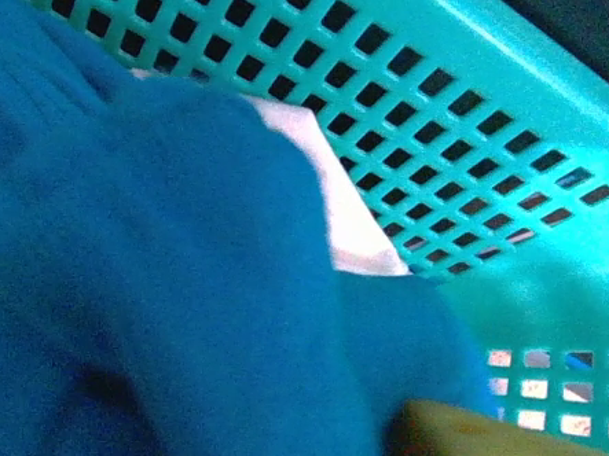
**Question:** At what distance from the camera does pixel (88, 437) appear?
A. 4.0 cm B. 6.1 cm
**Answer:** B

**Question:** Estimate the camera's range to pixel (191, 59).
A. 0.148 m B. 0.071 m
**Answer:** A

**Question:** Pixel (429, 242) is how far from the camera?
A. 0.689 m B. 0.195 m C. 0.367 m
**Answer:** B

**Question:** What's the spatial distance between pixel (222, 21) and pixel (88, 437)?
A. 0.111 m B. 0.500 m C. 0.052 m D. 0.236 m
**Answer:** A

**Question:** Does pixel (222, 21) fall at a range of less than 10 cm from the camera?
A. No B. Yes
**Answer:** A

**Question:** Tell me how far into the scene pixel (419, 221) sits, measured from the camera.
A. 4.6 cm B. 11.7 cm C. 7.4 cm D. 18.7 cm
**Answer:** D

